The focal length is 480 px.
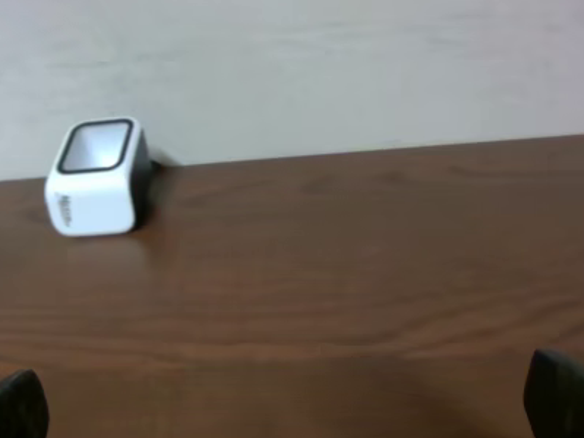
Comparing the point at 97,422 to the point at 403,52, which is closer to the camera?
the point at 97,422

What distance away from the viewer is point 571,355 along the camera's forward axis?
0.303 meters

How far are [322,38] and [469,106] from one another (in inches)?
7.71

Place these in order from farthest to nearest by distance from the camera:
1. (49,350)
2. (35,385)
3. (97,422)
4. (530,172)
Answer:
(530,172)
(49,350)
(97,422)
(35,385)

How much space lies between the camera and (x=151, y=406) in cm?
29.2

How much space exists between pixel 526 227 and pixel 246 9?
1.203 ft

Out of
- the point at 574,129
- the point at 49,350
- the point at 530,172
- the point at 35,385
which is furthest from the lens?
the point at 574,129

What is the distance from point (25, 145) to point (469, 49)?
56.2 cm

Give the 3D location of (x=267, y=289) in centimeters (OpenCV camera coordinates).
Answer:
(-2.1, 5.7, 38.5)

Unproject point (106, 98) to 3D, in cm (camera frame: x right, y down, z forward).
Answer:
(-22.9, -14.7, 57.7)

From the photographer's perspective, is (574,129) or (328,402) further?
(574,129)

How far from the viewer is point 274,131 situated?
0.599 meters

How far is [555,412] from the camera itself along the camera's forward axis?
8.4 centimetres

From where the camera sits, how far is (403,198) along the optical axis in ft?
1.638

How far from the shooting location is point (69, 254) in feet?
1.501

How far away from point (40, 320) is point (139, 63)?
1.059 feet

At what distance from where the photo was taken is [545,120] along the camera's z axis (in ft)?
1.946

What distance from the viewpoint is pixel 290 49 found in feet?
1.801

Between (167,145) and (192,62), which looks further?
(167,145)

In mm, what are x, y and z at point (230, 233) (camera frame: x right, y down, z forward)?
(-61, 15, 466)

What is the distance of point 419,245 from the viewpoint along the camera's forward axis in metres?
0.422

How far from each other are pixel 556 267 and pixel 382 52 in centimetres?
30.5

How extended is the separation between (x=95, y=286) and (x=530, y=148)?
50.8cm
